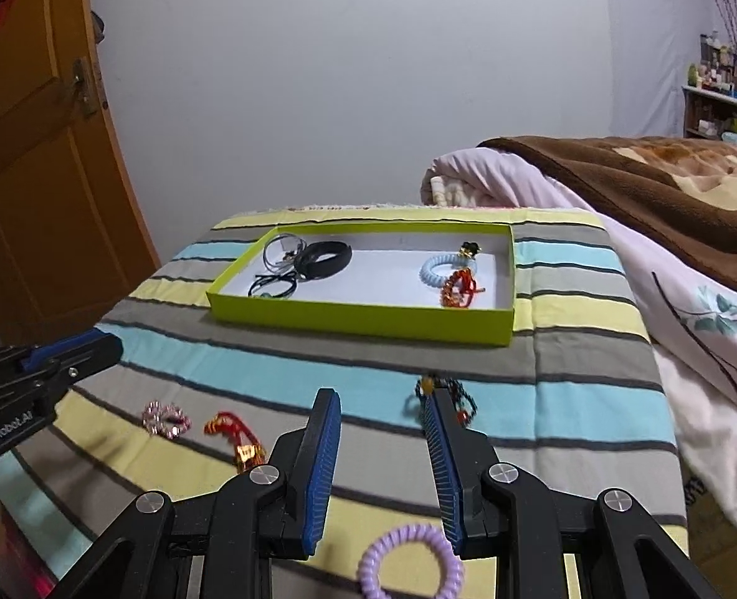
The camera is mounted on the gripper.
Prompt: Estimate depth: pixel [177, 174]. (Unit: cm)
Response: 124.4 cm

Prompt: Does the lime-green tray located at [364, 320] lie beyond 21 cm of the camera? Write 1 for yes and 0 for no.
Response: 1

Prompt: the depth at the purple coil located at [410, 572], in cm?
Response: 15.4 cm

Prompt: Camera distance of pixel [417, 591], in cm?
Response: 14.4 cm

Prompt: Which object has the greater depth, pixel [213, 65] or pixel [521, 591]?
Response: pixel [213, 65]

